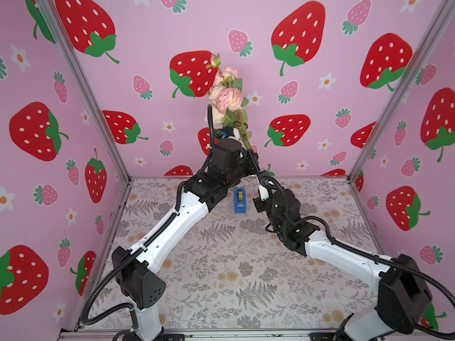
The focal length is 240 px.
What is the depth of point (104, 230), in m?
1.067
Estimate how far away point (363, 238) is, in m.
1.002
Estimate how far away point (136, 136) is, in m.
1.079
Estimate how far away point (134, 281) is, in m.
0.438
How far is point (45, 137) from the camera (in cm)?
71.9
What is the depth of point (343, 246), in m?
0.534
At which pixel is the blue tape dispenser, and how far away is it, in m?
(240, 194), 1.085 m
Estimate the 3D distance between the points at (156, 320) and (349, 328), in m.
0.513
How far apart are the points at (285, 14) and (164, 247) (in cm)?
79.0
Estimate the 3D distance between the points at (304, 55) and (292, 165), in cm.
51.7
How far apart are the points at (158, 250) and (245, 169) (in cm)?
31.7
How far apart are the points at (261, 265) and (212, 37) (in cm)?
83.5
